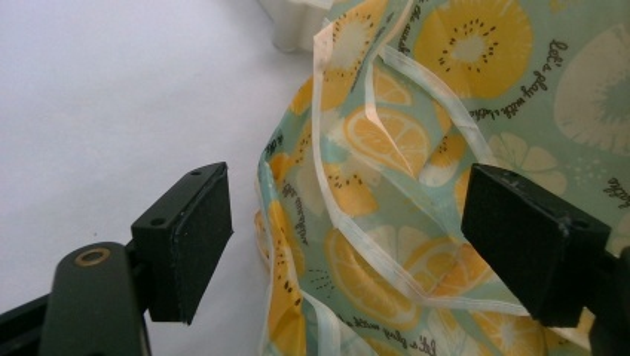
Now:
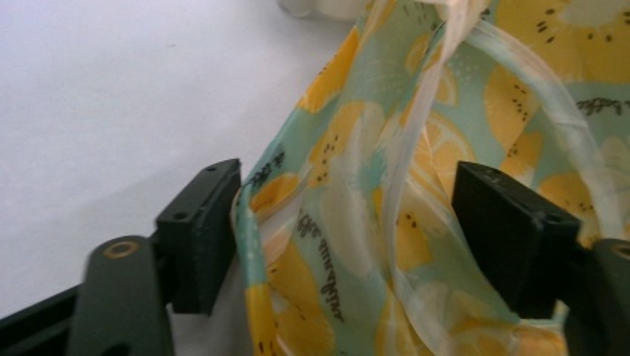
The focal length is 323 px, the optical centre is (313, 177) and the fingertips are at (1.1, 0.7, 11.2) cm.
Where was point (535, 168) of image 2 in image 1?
[459, 161]
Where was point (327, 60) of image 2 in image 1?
[306, 82]
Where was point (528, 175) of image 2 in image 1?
[453, 166]
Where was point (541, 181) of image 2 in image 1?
[461, 170]
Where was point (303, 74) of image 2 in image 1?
[288, 93]
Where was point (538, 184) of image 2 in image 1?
[461, 172]
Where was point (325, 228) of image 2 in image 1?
[299, 191]
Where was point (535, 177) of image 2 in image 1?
[459, 167]
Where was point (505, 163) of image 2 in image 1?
[436, 156]
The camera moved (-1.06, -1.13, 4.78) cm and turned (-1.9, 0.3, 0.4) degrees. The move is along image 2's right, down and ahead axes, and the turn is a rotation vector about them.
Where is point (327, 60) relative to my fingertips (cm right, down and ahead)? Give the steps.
Match in image 1: (306, 82)
Lens distortion: small
With the camera's turn undone = (306, 82) rotated by (1.9, -0.3, -0.4) degrees = (304, 70)
Shift in x = 304 - 327 = -23 px
Pixels from centre = 304 - 313 = -9 px
Depth = (focal length * move right - pixels from centre * move ahead) / shift = (323 * (-1.06) - (-9) * 4.78) / (-23) = (-342.38 - (-43.02)) / (-23) = -299.36 / (-23) = 13.0 cm
Right of the camera = (x - centre x) * depth / focal length = (327 - 313) * 13.0 / 323 = 0.6 cm
Down from the camera = (y - centre y) * depth / focal length = (60 - 177) * 13.0 / 323 = -4.7 cm
Offset = (right, down, depth) - fingertips = (0.6, -4.7, 13.0) - (1.1, 0.7, 11.2) = (-0.5, -5.4, 1.8) cm
Between the fingers? no
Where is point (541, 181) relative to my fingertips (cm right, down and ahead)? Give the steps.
Match in image 1: (461, 170)
Lens distortion: small
With the camera's turn undone = (461, 170) rotated by (1.9, -0.3, -0.4) degrees = (459, 158)
Shift in x = 459 - 541 = -82 px
Pixels from centre = 459 - 313 = 146 px
Depth = (focal length * move right - pixels from centre * move ahead) / shift = (323 * (-1.06) - 146 * 4.78) / (-82) = (-342.38 - 697.88) / (-82) = -1040.26 / (-82) = 12.7 cm
Right of the camera = (x - centre x) * depth / focal length = (541 - 313) * 12.7 / 323 = 9.0 cm
Down from the camera = (y - centre y) * depth / focal length = (181 - 177) * 12.7 / 323 = 0.2 cm
Offset = (right, down, depth) - fingertips = (9.0, 0.2, 12.7) - (1.1, 0.7, 11.2) = (7.9, -0.5, 1.5) cm
Between the fingers? no
